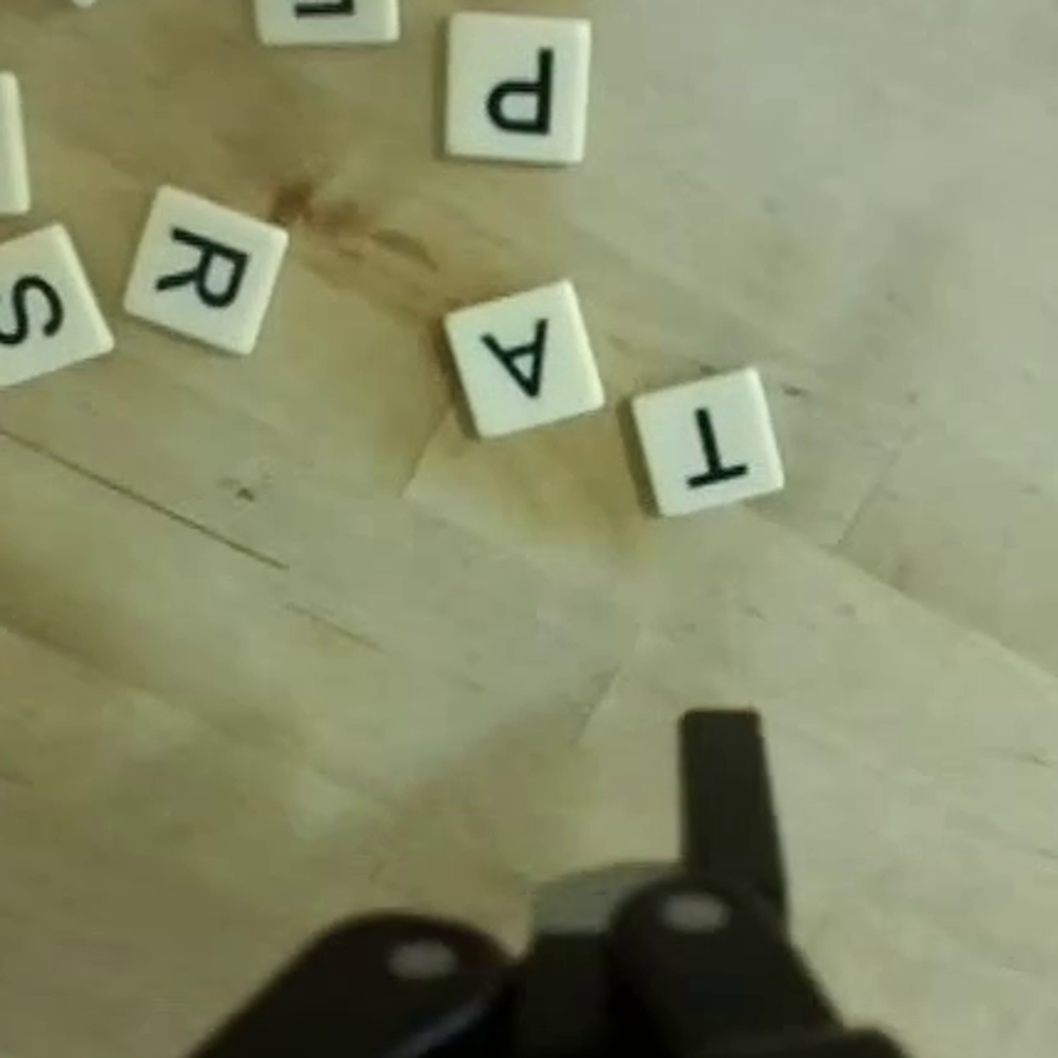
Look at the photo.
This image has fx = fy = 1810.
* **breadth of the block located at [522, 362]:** 0.8 inches
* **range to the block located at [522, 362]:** 10.1 inches
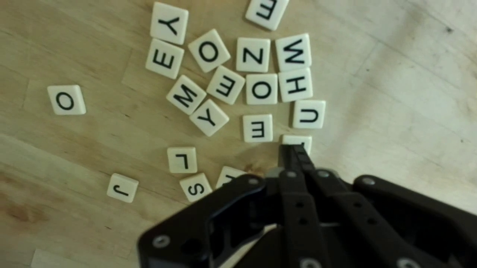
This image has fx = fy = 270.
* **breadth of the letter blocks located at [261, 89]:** 0.7 inches
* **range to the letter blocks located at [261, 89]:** 6.5 inches
